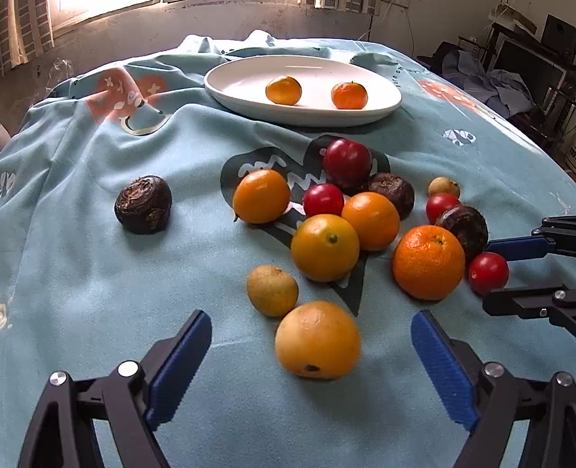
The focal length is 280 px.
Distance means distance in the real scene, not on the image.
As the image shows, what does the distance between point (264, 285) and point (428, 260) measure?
0.088 metres

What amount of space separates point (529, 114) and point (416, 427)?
1262 mm

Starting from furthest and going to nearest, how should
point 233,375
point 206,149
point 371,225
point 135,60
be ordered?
point 135,60, point 206,149, point 371,225, point 233,375

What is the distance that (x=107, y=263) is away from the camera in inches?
6.18

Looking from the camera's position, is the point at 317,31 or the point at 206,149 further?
the point at 317,31

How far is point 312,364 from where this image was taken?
0.108m

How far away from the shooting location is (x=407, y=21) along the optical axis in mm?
991

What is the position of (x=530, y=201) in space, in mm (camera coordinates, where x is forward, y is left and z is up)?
(232, -284, 40)

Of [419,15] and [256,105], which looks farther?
[419,15]

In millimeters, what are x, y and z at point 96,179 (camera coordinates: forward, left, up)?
(198, 168, 47)

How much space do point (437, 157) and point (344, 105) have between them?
123mm

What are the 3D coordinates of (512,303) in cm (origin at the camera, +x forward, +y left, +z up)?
(11.7, -12.7, -4.0)

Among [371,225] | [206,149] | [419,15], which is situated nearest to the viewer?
[371,225]

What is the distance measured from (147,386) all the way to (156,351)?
0.67 inches

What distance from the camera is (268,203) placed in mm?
177

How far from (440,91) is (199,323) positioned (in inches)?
21.57

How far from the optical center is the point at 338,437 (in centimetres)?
10.3

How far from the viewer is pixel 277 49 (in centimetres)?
40.9

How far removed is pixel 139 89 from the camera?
304mm

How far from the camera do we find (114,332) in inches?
5.05

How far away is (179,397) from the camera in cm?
7.5

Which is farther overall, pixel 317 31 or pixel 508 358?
pixel 317 31

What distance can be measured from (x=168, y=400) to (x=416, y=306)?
141mm
